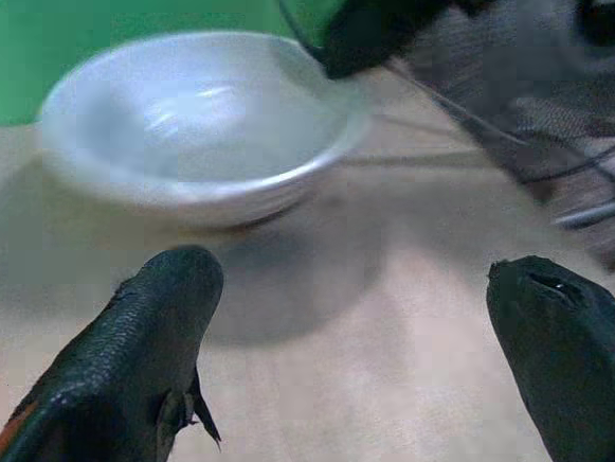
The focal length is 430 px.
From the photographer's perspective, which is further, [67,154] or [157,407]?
[67,154]

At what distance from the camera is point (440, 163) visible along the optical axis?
0.270 meters

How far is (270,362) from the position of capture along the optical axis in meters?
0.189

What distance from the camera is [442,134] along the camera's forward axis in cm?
28.8

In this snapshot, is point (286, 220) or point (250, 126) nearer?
point (286, 220)

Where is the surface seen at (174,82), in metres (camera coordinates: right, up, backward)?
(-0.083, 0.092, -0.271)

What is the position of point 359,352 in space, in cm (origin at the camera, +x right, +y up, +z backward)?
(2.3, -5.4, -19.1)

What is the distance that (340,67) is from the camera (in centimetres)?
21.5

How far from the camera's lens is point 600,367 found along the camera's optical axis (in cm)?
6.4

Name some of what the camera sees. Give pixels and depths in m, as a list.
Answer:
- bowl [197,127]: 0.280 m

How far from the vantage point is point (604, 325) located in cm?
6.6

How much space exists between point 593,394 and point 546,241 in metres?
0.183

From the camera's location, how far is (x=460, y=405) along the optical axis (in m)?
0.174

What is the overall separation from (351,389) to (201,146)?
176 mm

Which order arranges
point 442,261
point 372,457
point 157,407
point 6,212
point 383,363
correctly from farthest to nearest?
point 6,212, point 442,261, point 383,363, point 372,457, point 157,407

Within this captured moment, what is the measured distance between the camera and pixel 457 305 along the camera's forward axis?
0.205 metres

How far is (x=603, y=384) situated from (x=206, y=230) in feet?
0.669

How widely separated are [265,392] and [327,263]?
7.2 cm
